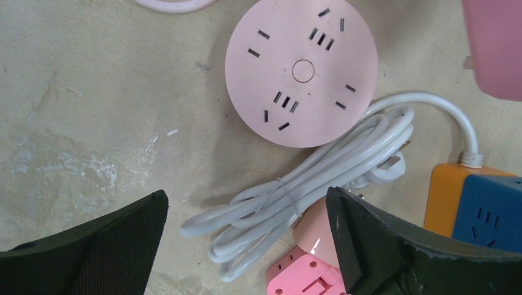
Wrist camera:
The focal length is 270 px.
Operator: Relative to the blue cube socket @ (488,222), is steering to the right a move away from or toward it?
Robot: toward
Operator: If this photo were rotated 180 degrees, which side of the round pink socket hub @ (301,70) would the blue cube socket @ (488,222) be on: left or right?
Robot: left
